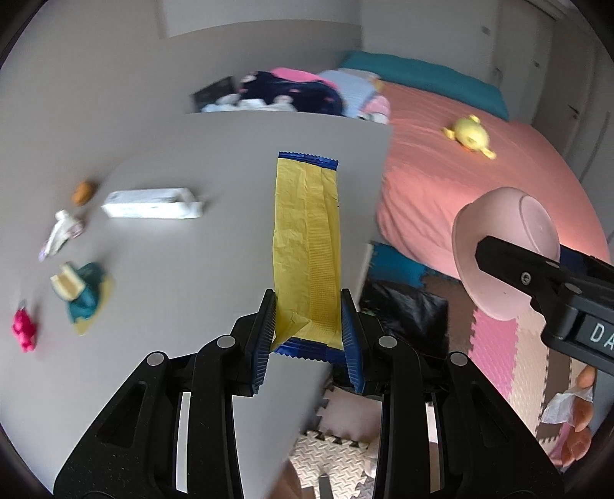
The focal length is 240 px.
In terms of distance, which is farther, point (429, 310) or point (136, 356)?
point (429, 310)

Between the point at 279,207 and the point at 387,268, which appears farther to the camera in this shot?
the point at 387,268

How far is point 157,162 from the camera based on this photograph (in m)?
0.28

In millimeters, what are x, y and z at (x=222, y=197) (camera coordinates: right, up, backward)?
(-88, 55, -227)

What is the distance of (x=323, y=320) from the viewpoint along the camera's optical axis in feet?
0.35

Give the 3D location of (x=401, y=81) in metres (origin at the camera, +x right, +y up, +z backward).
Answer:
(0.586, 1.070, -1.118)

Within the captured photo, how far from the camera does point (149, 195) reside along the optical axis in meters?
0.20

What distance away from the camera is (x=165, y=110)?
1.211ft

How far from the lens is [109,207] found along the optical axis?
20.3 cm

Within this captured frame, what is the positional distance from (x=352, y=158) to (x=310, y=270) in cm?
19.4

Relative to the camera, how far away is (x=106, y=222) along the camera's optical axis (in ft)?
0.72

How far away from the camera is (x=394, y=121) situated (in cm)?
79.6

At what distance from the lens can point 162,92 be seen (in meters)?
0.34

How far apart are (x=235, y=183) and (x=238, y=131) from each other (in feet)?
0.43

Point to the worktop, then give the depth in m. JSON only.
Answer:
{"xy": [215, 214], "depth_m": 0.214}

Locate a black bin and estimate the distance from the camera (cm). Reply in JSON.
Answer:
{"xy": [406, 307], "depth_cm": 66.9}

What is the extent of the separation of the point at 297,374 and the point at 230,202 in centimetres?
16.8

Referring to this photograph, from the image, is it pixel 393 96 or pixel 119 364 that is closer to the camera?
pixel 119 364

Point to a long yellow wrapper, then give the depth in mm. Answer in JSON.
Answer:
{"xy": [307, 238], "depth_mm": 127}
